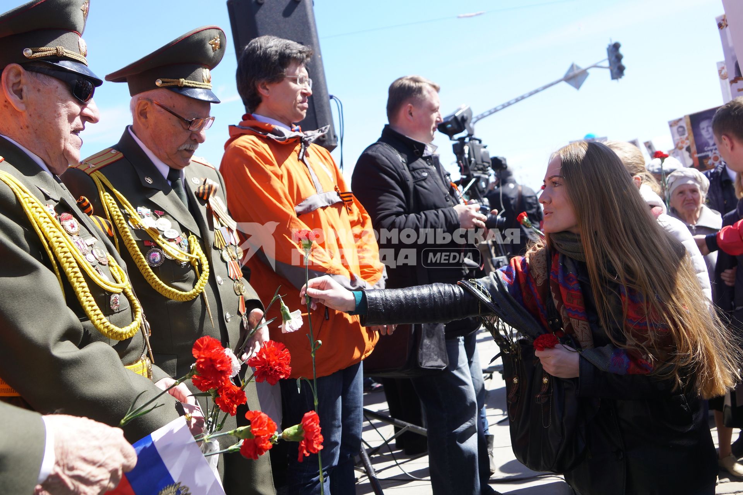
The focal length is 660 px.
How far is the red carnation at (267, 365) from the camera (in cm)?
156.6
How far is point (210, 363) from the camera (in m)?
1.364
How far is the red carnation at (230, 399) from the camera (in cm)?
147.3
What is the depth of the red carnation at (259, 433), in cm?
131.7
